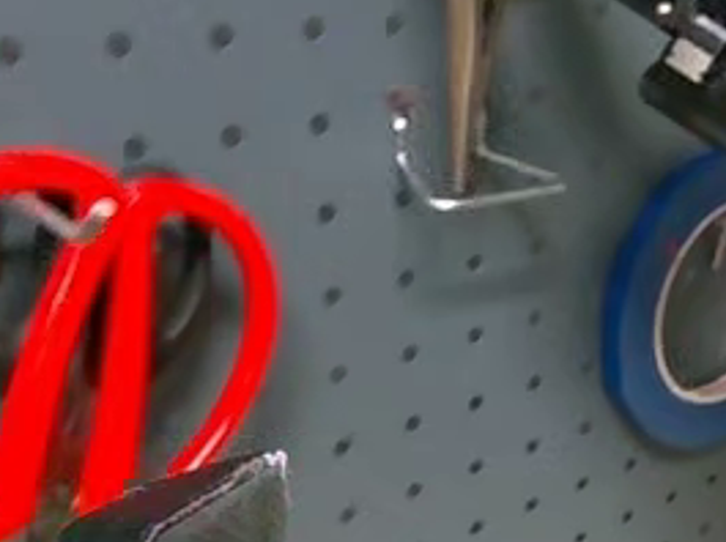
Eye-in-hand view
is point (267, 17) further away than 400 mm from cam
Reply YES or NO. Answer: NO
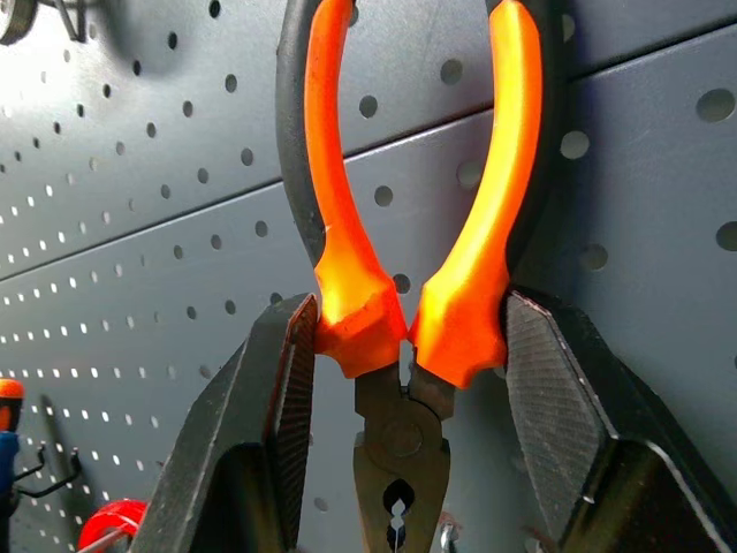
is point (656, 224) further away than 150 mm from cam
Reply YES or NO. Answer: NO
